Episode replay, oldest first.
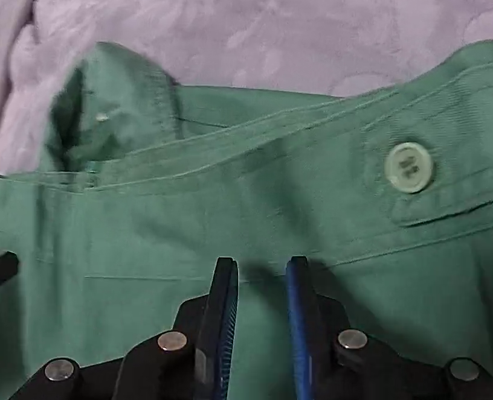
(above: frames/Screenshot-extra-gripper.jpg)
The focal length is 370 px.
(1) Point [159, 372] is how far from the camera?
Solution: Around 0.072 m.
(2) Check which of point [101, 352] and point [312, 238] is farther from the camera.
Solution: Point [101, 352].
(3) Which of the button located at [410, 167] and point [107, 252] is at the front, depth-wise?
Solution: The button located at [410, 167].
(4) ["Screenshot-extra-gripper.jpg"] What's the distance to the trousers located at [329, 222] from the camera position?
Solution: Around 0.140 m.
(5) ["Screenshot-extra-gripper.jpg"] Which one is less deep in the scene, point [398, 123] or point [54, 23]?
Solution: Point [398, 123].
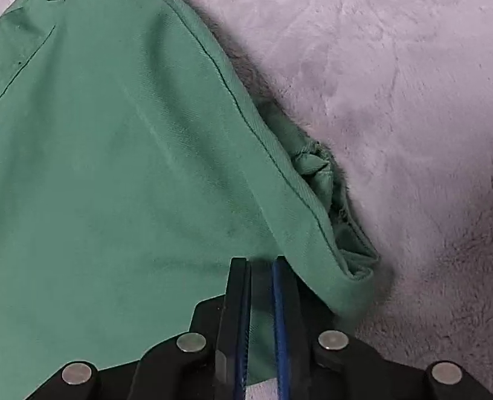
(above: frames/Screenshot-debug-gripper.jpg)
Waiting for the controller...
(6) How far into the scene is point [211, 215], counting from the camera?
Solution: Around 0.134 m.
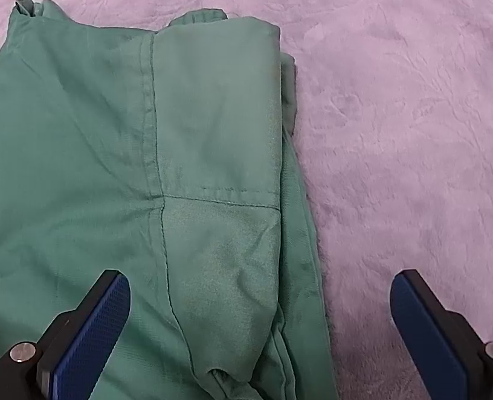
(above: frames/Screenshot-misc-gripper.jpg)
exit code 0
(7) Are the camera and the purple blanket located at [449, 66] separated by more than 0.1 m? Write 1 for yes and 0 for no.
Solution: 1
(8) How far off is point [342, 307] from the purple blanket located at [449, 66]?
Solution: Around 0.193 m.
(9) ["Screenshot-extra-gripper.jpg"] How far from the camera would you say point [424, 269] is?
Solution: Around 0.121 m.
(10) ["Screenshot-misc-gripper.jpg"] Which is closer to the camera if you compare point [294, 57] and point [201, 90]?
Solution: Point [201, 90].
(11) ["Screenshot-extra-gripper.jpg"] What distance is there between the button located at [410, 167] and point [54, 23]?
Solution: Around 0.433 m.
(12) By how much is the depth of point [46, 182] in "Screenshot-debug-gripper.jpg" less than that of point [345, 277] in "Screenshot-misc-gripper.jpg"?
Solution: 0.041 m.
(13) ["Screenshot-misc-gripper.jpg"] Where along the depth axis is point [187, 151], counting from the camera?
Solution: Around 0.225 m.
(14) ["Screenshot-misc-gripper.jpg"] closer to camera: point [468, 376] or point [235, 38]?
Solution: Point [468, 376].
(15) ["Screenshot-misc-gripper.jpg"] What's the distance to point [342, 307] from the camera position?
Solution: Around 0.218 m.
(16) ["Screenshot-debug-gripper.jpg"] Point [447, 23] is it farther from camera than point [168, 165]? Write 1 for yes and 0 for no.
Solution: 0
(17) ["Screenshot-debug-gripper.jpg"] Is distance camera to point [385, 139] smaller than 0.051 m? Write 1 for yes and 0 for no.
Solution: 0
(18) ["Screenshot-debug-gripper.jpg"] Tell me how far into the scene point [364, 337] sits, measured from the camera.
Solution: Around 0.111 m.
